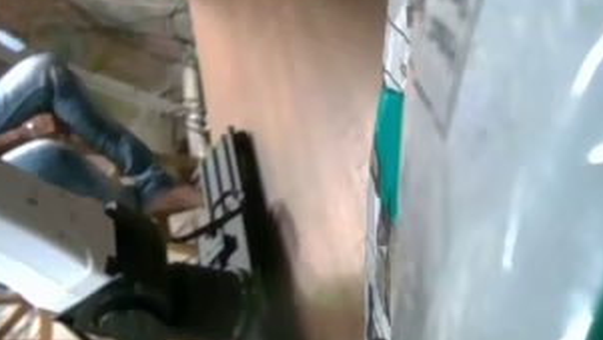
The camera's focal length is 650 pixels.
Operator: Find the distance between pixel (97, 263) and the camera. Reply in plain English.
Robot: From the viewpoint of this photo, pixel (97, 263) is 46.0 cm away.
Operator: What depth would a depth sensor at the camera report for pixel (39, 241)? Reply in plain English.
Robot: Pixel (39, 241) sits 43.6 cm from the camera.
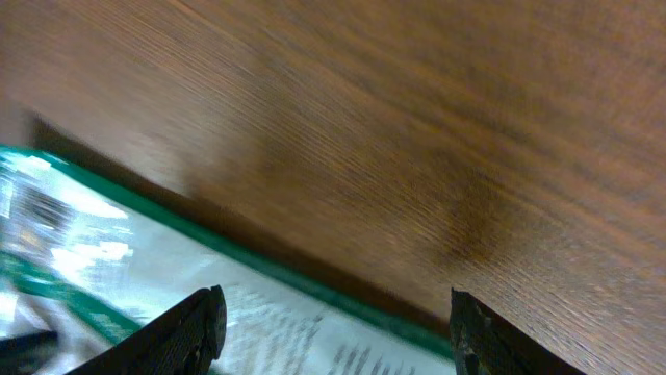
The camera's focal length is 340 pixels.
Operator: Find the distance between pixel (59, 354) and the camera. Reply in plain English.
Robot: From the viewpoint of this photo, pixel (59, 354) is 17.0 cm away.
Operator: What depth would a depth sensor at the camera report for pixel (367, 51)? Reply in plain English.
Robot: Pixel (367, 51) sits 10.9 cm from the camera.
